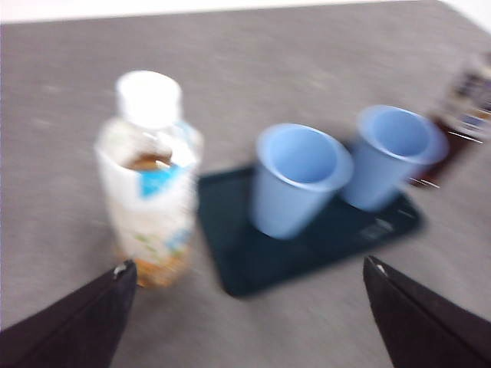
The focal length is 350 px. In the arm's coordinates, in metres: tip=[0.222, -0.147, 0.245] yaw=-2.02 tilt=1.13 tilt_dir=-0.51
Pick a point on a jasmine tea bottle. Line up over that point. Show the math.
Jasmine tea bottle: pixel (149, 185)
Where the gripper would land: below the picture
Offset right in the picture: about -0.057 m
Offset up in the picture: about 0.084 m
Picture right, in the arm's axes = (cos(yaw), sin(yaw)) = (cos(-2.02), sin(-2.02)) = (-0.434, -0.901)
Picture up, in the arm's axes = (-sin(yaw), cos(yaw)) = (0.901, -0.434)
Move = offset right * picture right + offset up * picture up = -0.057 * (-0.434, -0.901) + 0.084 * (0.901, -0.434) = (0.100, 0.015) m
Target = tip + move = (0.222, -0.147) + (0.100, 0.015) = (0.322, -0.132) m
Length of the move = sqrt(0.100^2 + 0.015^2) = 0.101 m
Lined up to begin with (within 0.02 m)? 0.101 >= 0.02, so no
